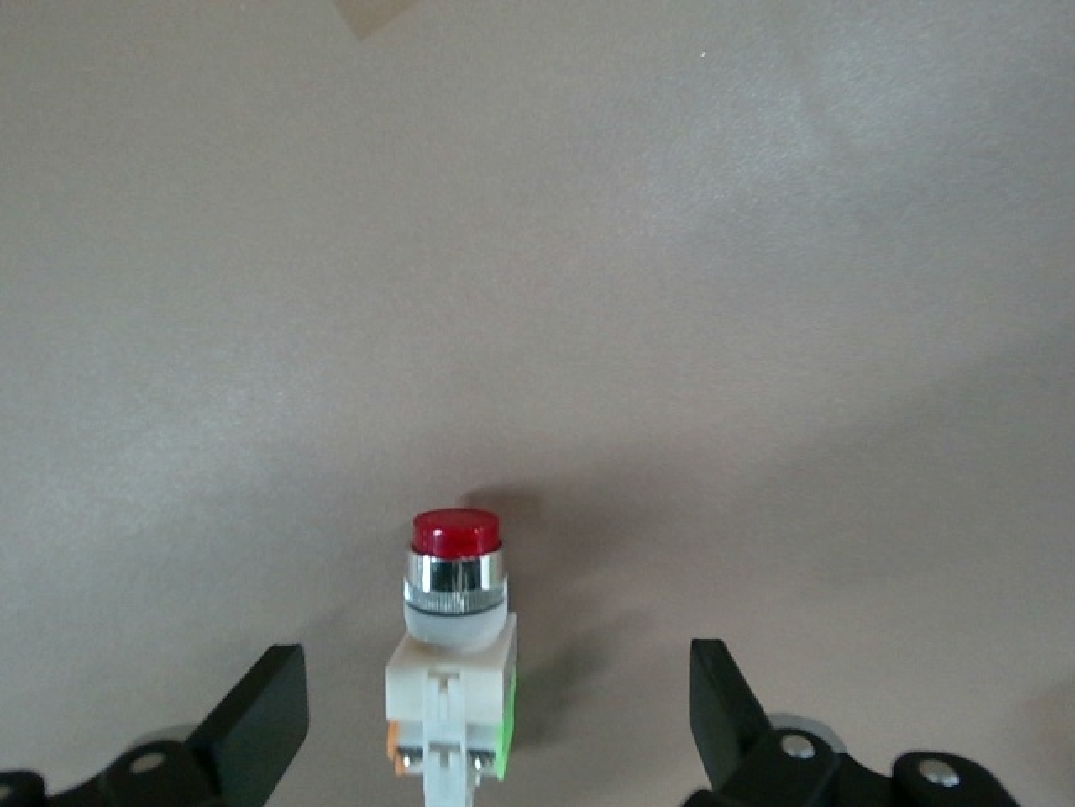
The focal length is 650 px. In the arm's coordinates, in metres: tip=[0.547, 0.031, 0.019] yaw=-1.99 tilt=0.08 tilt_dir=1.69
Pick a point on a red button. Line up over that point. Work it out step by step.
Red button: at (454, 648)
Going straight down, the gripper lands at: (505, 644)
Gap right in the image ≈ -0.013 m
Gap up in the image ≈ 0.001 m
Image right, in the arm's axes = (cos(yaw), sin(yaw)) = (cos(-1.99), sin(-1.99)) = (-0.407, -0.913)
Image up, in the arm's axes = (-sin(yaw), cos(yaw)) = (0.913, -0.407)
Move = gap right * image right + gap up * image up = -0.013 * (-0.407, -0.913) + 0.001 * (0.913, -0.407) = (0.006, 0.011) m
New position = tip + move = (0.547, 0.031) + (0.006, 0.011) = (0.553, 0.042) m
Distance to move = sqrt(0.006^2 + 0.011^2) = 0.013 m
Already lined up (within 0.02 m)? 0.013 < 0.02, so yes
